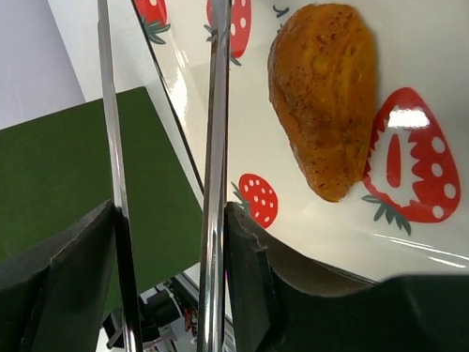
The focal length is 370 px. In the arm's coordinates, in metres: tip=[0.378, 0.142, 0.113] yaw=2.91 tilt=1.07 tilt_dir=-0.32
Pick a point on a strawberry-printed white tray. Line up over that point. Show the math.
Strawberry-printed white tray: at (412, 219)
Spot straight below the gripper: (311, 149)
Error right in the image ~ 0.046 m
Error up in the image ~ -0.014 m
Image right, in the arm's axes = (cos(yaw), sin(yaw)) = (cos(2.91), sin(2.91)) = (-0.973, 0.230)
Image up, in the arm's axes = (-sin(yaw), cos(yaw)) = (-0.230, -0.973)
Move = error right * image right + error up * image up = 0.046 * (-0.973, 0.230) + (-0.014) * (-0.230, -0.973) = (-0.042, 0.024) m
Goal = tip + move = (0.378, 0.142) + (-0.042, 0.024) = (0.336, 0.166) m
Length of the move = sqrt((-0.042)**2 + 0.024**2) = 0.048 m
Lined up before the move (within 0.02 m)? 0.048 >= 0.02, so no
